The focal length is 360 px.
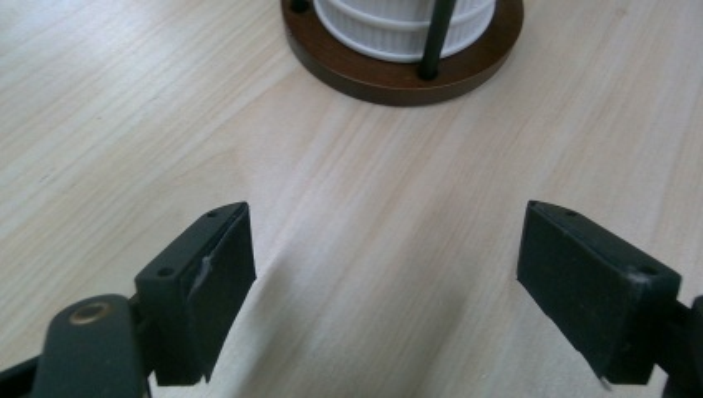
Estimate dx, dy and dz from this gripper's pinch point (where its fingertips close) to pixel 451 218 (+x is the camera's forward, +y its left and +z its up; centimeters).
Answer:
(1.6, -2.6, 0.1)

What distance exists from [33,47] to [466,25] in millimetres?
182

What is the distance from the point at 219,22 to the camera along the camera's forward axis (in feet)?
0.543

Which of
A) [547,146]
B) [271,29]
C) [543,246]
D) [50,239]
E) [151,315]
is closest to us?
[151,315]

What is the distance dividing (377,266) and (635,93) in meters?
0.139

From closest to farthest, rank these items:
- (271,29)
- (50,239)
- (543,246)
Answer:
(543,246), (50,239), (271,29)

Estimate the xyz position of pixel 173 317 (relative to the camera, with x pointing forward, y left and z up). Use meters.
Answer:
(0.063, 0.032, -0.021)

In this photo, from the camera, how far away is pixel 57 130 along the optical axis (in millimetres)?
139

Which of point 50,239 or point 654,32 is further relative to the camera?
point 654,32

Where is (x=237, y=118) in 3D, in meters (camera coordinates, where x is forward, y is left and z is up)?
(0.144, 0.046, 0.032)

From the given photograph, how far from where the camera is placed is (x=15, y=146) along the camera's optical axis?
13.5 centimetres

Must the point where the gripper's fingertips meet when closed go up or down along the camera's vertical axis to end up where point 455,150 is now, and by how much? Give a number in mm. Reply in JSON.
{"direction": "up", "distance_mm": 27}

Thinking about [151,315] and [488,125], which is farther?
[488,125]

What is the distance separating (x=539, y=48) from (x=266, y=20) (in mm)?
128

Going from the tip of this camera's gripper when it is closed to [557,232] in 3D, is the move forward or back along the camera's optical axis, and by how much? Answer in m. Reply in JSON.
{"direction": "back", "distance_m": 0.034}

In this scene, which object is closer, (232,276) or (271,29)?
(232,276)

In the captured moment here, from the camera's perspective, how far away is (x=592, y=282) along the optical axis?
70 mm

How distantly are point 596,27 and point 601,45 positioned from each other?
0.012 meters

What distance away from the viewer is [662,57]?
0.165 metres

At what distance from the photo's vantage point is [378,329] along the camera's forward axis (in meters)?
0.114

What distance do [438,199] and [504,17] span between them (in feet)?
0.296

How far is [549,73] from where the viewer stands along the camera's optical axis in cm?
15.9

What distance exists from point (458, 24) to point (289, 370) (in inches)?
5.17

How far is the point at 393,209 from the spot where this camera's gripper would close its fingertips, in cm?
1.8

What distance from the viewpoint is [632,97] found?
0.155 metres

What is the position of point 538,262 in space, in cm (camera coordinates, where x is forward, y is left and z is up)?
(8.7, -4.5, -1.5)

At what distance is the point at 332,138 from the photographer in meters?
0.142
